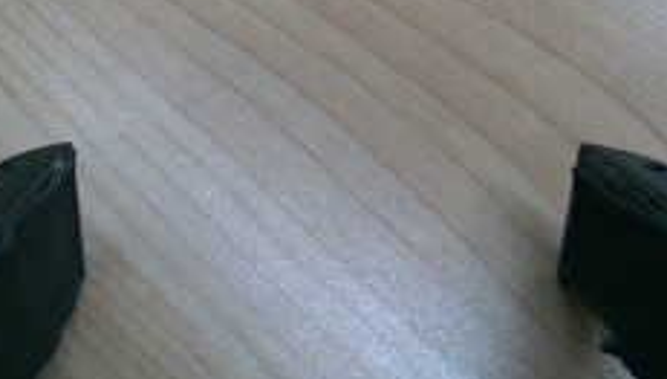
| pixel column 186, row 345 depth estimate | 0.098 m |
| pixel column 324, row 331 observed depth | 0.101 m |
| range to pixel column 154, row 114 | 0.114 m |
| point-to-point distance pixel column 1, row 186–pixel column 463, row 192 | 0.075 m |
| pixel column 359, row 7 depth value | 0.129 m |
